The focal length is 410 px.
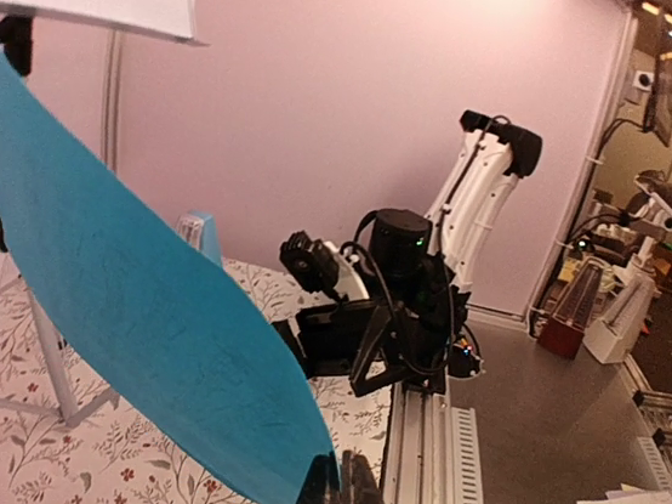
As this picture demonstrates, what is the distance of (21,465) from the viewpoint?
33.3cm

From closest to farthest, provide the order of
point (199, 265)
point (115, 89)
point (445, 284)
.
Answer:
point (199, 265) → point (445, 284) → point (115, 89)

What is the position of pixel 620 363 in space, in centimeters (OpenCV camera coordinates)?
(63.6, 24.6, 75.1)

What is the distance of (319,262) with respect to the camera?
13.73 inches

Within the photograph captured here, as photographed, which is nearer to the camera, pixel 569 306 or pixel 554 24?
pixel 554 24

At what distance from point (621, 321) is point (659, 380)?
217.3cm

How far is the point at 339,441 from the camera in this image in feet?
1.610

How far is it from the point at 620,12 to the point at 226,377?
0.895 metres

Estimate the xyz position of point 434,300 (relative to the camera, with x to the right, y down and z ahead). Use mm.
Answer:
(117, 57, 477)

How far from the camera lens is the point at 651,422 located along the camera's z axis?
0.580 meters

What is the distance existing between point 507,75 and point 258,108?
0.485 metres

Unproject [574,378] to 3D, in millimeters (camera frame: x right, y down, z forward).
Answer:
(462, 242, 685)

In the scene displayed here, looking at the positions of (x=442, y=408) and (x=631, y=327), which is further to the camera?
(x=631, y=327)

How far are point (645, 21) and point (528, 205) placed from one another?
17.99 inches

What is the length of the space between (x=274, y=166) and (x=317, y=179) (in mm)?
92

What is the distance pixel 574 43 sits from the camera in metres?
0.622

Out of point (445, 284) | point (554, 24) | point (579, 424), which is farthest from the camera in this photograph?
point (554, 24)

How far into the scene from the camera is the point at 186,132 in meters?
0.832

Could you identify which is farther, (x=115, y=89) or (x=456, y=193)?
(x=115, y=89)

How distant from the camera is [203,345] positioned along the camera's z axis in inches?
3.46

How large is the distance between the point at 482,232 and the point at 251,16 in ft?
1.942

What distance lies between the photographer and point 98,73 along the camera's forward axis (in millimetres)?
764

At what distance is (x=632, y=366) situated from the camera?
2.463 feet
